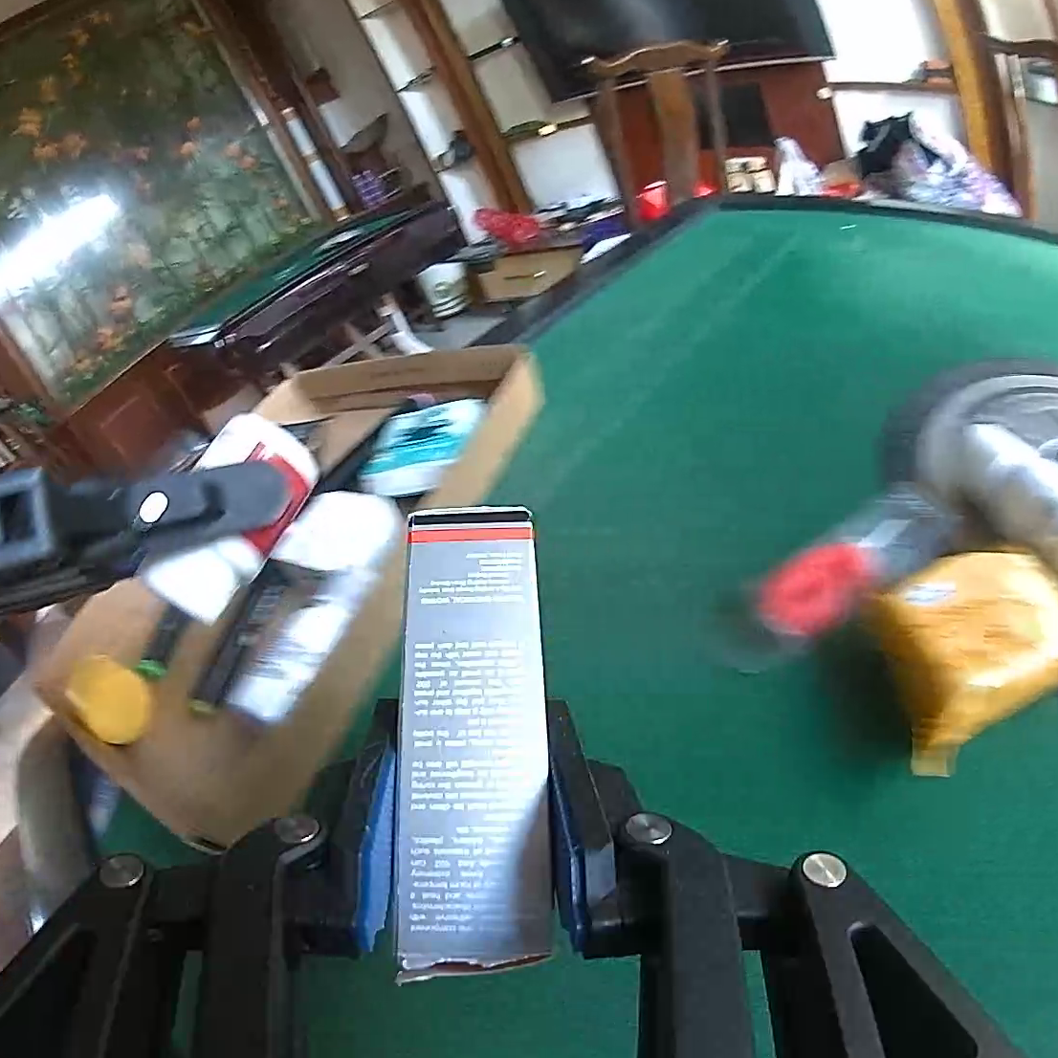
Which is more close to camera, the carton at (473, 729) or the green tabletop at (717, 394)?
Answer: The closer one is the carton.
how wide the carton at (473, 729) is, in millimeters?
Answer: Looks like 27 mm.
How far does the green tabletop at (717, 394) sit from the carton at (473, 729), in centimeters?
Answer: My estimate is 27.1 cm.
